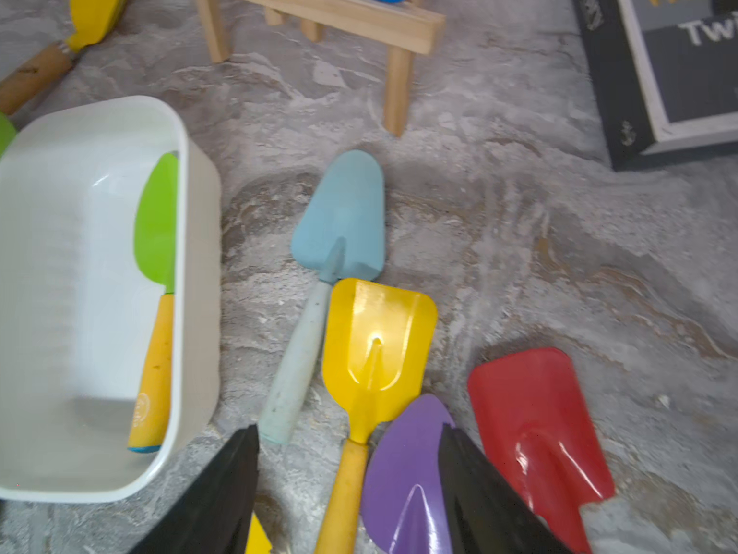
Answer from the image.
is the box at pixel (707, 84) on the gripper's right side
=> yes
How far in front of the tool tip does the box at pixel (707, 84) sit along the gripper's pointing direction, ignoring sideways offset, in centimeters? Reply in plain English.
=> In the gripper's forward direction, the gap from the tips to the box at pixel (707, 84) measures 14.9 cm.
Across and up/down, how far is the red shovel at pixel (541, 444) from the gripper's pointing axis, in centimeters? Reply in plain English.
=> The alignment correction needed for the red shovel at pixel (541, 444) in the gripper's own frame is 11.9 cm to the right and 10.0 cm down.
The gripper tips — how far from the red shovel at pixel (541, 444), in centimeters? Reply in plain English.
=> The red shovel at pixel (541, 444) is located 17.1 cm from the end effector's fingertips.
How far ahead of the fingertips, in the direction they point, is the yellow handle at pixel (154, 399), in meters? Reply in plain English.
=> Only counting the approach direction, the yellow handle at pixel (154, 399) is forward of the fingertip plane by 0.096 m.
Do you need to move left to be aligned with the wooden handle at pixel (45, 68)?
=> yes
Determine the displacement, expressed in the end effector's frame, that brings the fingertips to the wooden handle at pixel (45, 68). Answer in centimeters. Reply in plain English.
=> The hand-frame displacement from the fingertips to the wooden handle at pixel (45, 68) is 30.6 cm to the left, 10.6 cm up and 29.9 cm forward.
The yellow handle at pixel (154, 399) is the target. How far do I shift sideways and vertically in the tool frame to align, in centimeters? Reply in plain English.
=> To center the yellow handle at pixel (154, 399) on the tool axis, the gripper moves 13.7 cm to the left and 9.1 cm down.
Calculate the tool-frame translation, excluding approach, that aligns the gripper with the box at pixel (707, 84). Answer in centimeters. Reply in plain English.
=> To center the box at pixel (707, 84) on the tool axis, the gripper moves 20.5 cm to the right and 9.0 cm up.
